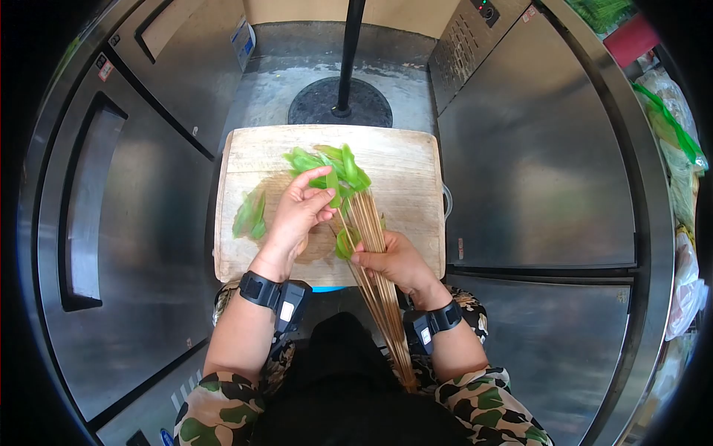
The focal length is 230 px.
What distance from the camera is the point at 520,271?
395 millimetres

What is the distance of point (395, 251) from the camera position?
1.014 ft

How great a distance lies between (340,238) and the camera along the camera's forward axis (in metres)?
0.351

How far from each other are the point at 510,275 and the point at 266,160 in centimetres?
57.9

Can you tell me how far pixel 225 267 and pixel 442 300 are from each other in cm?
40.2

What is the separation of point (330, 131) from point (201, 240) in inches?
19.21

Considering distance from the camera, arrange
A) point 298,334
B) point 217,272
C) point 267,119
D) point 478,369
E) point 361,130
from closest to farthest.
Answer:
point 478,369 < point 217,272 < point 361,130 < point 298,334 < point 267,119

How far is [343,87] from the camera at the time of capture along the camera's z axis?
671 millimetres

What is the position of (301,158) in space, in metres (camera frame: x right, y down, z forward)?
(-0.125, -0.136, 0.418)

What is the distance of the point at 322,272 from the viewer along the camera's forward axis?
0.427 meters

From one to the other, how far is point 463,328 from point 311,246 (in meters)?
0.305

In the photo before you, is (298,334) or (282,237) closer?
(282,237)

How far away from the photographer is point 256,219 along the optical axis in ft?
1.328

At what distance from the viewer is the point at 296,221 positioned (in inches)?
10.94

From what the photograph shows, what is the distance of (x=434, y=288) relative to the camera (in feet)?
0.953

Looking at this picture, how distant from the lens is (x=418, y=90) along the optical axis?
37.76 inches

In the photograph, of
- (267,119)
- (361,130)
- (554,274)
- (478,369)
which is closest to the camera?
(478,369)

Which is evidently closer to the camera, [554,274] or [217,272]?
[554,274]

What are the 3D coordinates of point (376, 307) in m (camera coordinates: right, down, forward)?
(0.017, 0.122, 0.337)

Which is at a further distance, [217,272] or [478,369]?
[217,272]

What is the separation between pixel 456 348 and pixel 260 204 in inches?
16.74

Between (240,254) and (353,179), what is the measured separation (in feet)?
0.880

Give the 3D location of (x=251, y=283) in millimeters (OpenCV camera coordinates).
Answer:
(-141, 68, 250)
